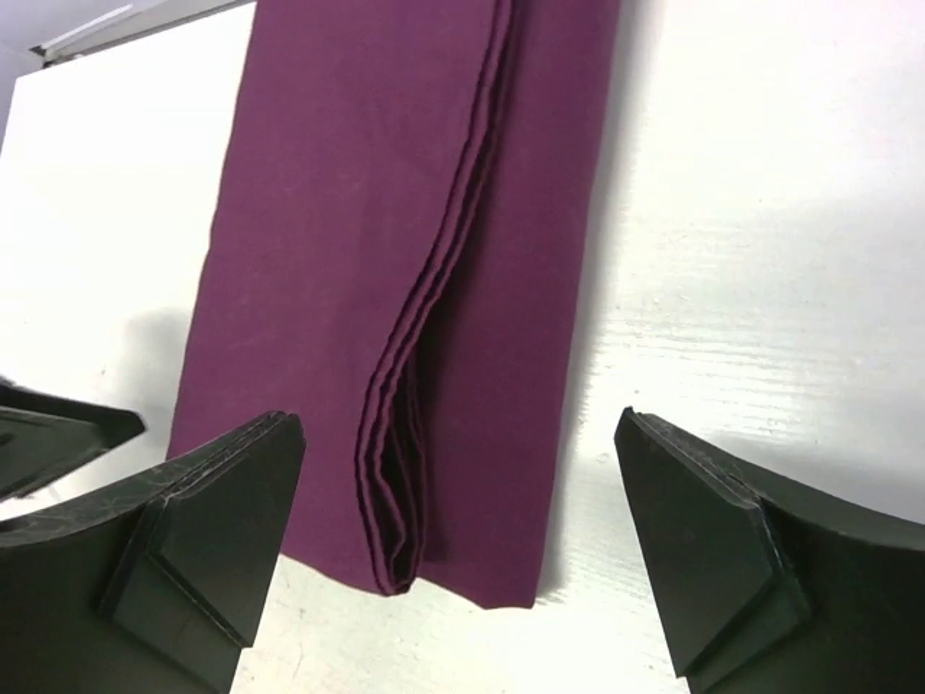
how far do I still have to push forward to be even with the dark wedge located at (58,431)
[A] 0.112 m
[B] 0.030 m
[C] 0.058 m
C
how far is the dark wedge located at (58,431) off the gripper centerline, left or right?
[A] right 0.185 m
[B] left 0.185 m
B
